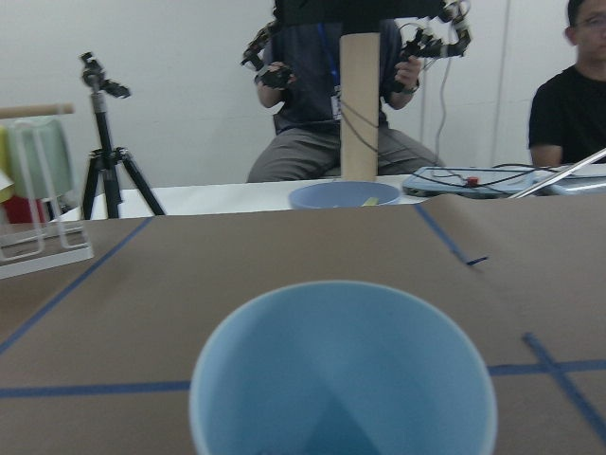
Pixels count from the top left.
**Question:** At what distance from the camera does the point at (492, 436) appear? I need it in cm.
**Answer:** Depth: 13.0 cm.

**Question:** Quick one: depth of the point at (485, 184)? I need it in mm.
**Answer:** It's roughly 1034 mm from the lens.

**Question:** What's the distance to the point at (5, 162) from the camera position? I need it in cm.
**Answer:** It's about 50.6 cm away.

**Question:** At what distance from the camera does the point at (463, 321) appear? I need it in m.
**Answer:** 0.349 m, roughly.

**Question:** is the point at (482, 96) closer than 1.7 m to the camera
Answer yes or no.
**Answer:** No

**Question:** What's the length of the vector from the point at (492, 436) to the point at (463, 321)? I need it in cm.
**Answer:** Straight line: 23.0 cm.

